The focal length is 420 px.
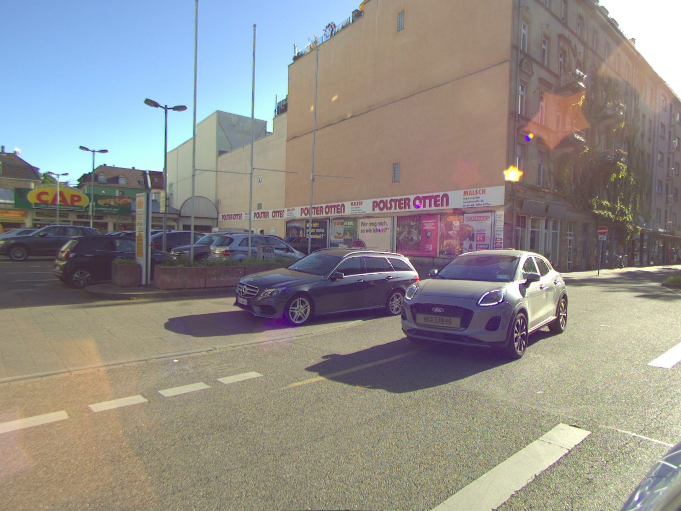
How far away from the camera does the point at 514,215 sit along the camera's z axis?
22936 mm

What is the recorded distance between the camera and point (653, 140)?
41175 mm

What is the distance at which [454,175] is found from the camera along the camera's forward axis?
82.6ft

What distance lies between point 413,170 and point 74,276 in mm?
21054

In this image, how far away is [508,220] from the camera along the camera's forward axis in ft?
73.6

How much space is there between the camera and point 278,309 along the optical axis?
8.30 m

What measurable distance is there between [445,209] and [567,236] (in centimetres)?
895

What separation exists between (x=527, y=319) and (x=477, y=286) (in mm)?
894

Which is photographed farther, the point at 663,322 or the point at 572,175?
the point at 572,175

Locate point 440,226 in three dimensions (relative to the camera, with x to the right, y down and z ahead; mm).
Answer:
(6074, -1681, 25872)

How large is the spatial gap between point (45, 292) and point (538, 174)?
24.3 m

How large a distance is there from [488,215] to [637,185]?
23.3 metres

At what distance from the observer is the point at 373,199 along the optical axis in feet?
102

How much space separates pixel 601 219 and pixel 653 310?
24313 millimetres

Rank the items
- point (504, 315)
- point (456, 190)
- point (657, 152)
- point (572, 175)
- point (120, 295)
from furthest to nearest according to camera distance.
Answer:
point (657, 152) > point (572, 175) > point (456, 190) > point (120, 295) > point (504, 315)

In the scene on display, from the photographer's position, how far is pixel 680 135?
47.7 meters

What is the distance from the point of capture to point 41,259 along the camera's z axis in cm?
1927

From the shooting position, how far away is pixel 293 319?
8.40 m

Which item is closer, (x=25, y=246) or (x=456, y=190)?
(x=25, y=246)

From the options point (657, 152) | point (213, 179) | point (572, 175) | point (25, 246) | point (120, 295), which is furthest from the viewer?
point (213, 179)

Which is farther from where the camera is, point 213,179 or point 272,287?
point 213,179

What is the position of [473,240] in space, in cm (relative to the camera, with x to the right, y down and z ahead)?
(748, -81, 2394)

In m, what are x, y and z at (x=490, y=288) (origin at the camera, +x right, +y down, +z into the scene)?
(2.15, 0.45, 6.08)
